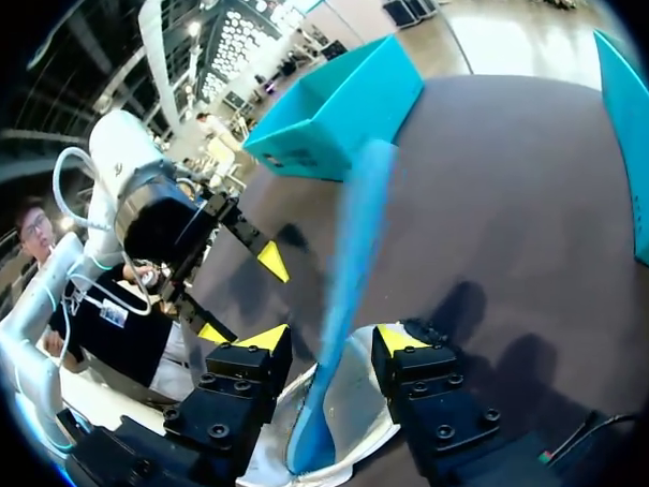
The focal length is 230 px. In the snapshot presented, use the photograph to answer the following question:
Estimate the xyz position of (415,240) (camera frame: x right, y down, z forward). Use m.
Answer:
(0.109, -0.003, 0.255)

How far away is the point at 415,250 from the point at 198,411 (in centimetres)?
25.3

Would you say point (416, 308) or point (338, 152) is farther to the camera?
point (338, 152)

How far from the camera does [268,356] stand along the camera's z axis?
80 mm

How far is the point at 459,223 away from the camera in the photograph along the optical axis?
223 mm

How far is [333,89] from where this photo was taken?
1.780ft

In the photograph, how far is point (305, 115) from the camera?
2.017ft

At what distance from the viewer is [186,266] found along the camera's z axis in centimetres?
20.6

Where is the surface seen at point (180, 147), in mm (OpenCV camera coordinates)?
(-4246, -2811, 5229)

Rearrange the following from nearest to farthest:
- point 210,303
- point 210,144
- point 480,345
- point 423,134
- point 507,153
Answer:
point 480,345, point 507,153, point 423,134, point 210,303, point 210,144

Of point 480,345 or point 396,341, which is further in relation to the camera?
point 480,345

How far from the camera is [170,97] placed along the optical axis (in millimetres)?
4378

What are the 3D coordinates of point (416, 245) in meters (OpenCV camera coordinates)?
(0.109, 0.002, 0.252)

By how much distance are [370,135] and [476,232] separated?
22.2 cm

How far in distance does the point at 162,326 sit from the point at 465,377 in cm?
110.2

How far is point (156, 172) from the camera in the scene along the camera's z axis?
0.193 m

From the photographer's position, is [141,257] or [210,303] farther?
[210,303]

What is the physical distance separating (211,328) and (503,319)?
0.280 metres

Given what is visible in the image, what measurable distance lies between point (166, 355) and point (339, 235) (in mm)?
987

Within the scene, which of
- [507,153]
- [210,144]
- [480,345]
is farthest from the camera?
[210,144]

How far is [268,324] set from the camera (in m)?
0.364

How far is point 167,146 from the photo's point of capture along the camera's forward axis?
4953 mm

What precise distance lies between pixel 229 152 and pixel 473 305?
2898 millimetres
